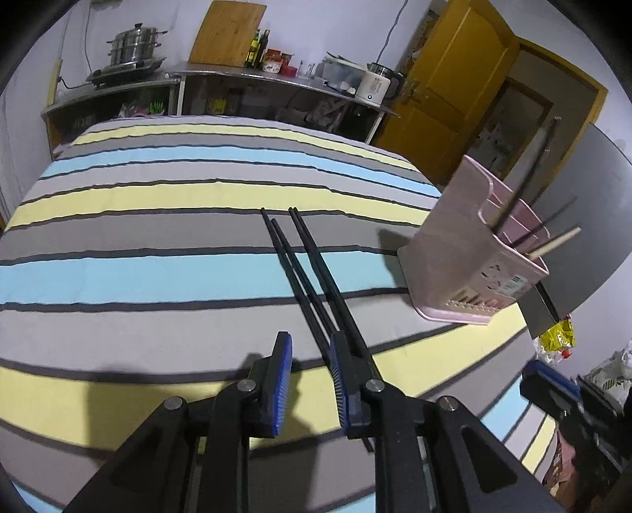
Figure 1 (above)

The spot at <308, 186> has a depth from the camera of 29.3 centimeters.
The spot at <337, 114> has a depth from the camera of 126.5 centimeters.
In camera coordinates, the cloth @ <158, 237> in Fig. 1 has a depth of 17.9 centimeters.
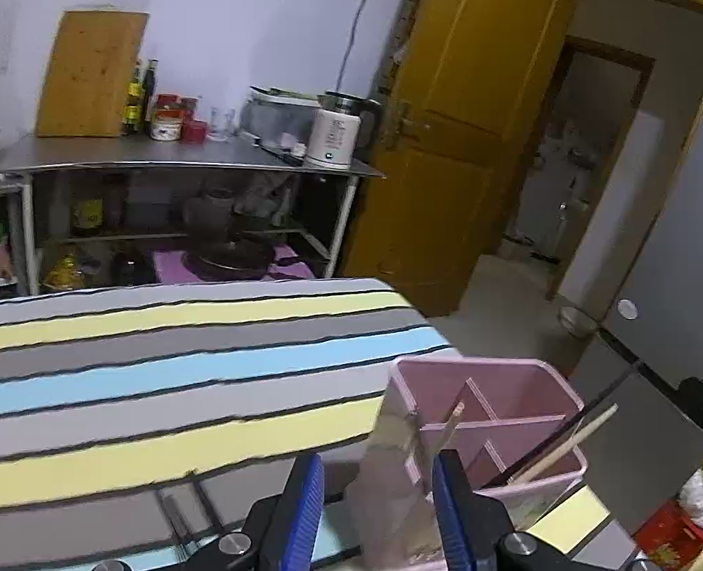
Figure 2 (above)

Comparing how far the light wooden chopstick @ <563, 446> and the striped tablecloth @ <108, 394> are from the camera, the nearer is the light wooden chopstick.
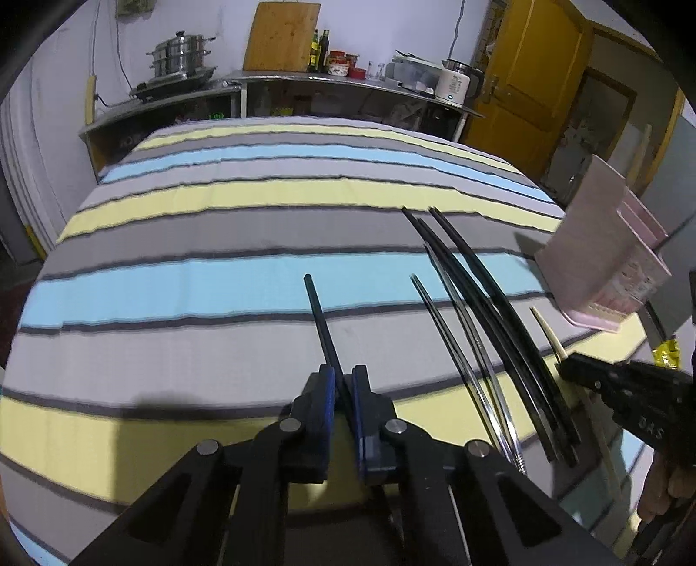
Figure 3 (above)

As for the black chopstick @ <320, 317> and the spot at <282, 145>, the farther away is the spot at <282, 145>.
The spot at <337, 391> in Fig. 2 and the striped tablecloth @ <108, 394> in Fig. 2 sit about 23.9 centimeters from each other.
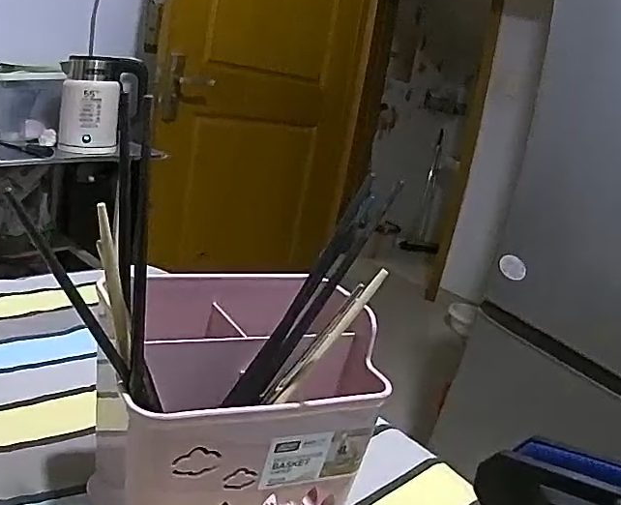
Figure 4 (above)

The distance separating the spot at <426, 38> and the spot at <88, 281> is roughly 362.6 centimeters.
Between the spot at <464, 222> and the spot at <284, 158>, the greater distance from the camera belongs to the spot at <464, 222>.
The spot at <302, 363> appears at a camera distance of 28.9 centimeters.
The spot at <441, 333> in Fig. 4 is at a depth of 282.0 centimeters.
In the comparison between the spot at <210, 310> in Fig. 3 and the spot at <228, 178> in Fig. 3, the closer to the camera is the spot at <210, 310> in Fig. 3.
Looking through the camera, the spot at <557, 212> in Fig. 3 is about 36.2 centimeters away.
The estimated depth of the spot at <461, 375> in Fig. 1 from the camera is 19.3 centimeters.
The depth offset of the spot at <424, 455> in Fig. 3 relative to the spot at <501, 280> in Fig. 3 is -13.1 centimeters.
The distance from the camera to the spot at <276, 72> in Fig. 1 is 95.2 centimeters.
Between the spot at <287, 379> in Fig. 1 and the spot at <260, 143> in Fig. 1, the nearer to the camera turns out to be the spot at <287, 379> in Fig. 1.
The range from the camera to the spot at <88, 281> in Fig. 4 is 65.8 centimeters.
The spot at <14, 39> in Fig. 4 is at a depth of 150.1 centimeters.
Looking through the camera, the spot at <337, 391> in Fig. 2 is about 44.7 centimeters away.
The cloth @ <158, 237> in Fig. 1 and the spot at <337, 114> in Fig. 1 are 148.1 centimeters apart.
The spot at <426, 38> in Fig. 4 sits 379.3 centimeters from the camera.
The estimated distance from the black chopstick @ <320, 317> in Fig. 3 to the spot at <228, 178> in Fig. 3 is 17.9 centimeters.
